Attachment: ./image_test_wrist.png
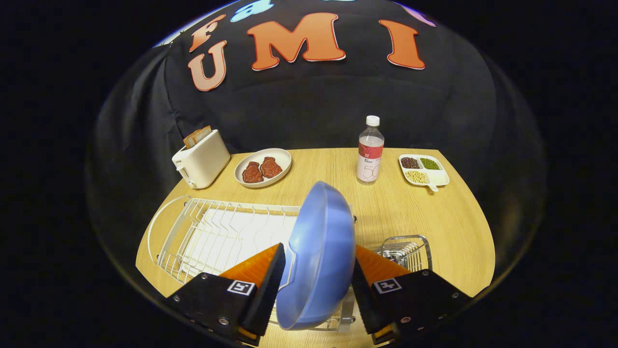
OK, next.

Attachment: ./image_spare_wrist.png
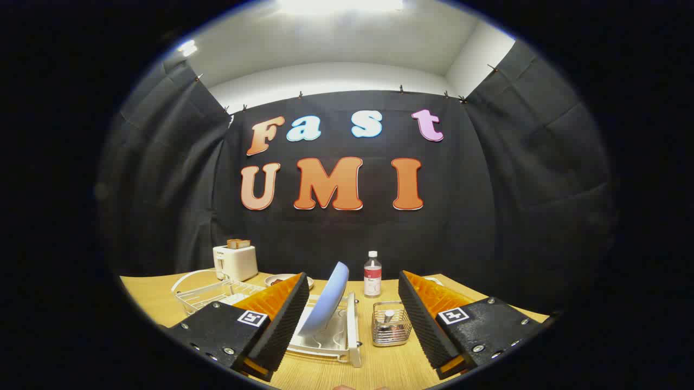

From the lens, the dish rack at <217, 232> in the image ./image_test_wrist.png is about 30.4 centimeters away.
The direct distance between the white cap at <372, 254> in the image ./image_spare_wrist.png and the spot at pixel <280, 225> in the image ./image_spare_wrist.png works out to 54.0 centimeters.
